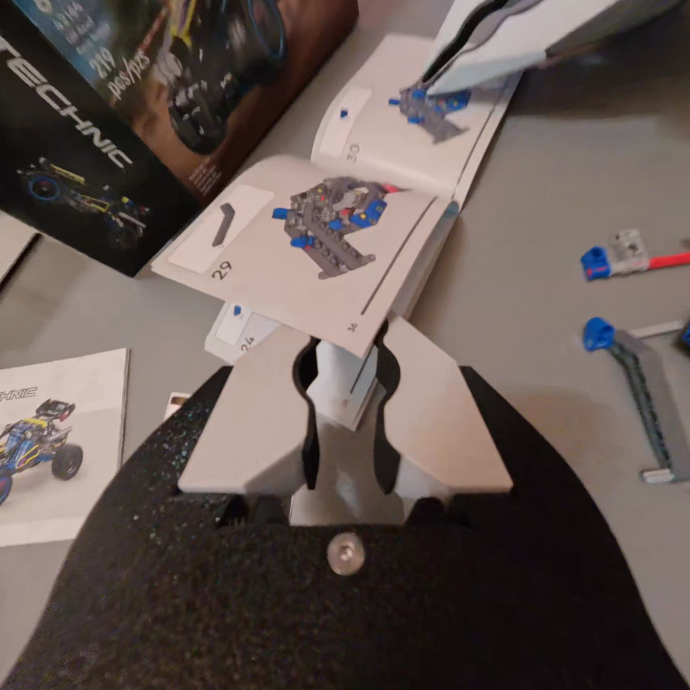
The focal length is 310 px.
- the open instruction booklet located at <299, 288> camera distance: 12.3 cm
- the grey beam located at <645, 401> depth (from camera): 13.2 cm
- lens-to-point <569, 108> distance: 18.4 cm
